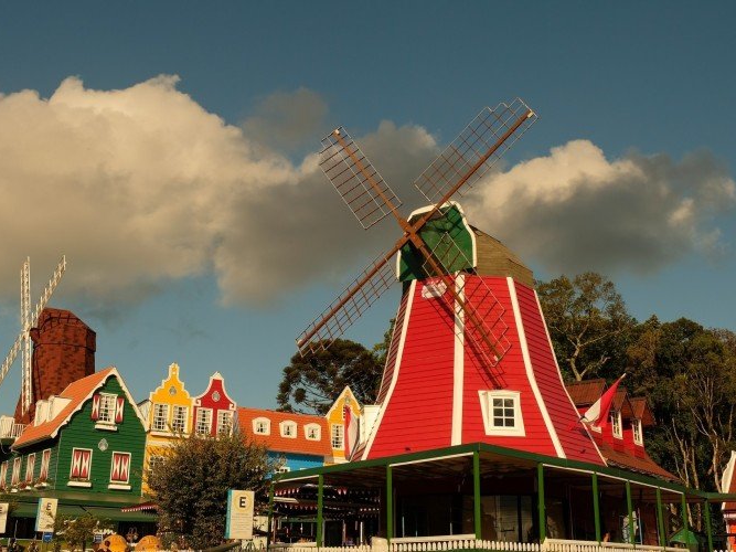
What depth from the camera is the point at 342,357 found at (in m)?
68.3

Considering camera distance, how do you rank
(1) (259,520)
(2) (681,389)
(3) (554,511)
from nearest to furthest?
(3) (554,511), (1) (259,520), (2) (681,389)

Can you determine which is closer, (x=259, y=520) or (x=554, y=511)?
(x=554, y=511)

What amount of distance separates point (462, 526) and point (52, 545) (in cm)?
1573

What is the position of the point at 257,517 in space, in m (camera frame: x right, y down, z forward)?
(-4.89, 10.68, 37.05)

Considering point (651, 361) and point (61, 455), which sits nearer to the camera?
point (61, 455)

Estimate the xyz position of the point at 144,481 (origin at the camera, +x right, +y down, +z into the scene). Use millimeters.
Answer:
(-10935, 10049, 40714)

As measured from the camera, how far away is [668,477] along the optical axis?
37428 mm

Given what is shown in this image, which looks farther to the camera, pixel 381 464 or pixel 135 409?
pixel 135 409

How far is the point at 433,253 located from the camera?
30.3 m

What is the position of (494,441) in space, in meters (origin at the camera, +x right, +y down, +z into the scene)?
(3.94, 5.13, 26.20)

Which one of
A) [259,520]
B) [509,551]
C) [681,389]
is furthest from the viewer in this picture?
[681,389]

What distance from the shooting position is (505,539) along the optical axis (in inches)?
1030

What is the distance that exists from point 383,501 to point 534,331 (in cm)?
789

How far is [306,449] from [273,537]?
18954 millimetres

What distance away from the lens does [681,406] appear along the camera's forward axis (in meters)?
53.7

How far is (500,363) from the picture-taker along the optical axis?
27.6m

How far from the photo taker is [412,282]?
3053 centimetres

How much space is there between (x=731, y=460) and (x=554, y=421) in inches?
868

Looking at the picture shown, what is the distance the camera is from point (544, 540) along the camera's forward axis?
21192 mm

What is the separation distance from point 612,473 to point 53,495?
26535 mm

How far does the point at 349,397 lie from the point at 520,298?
26042 mm

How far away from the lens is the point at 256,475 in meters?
31.0
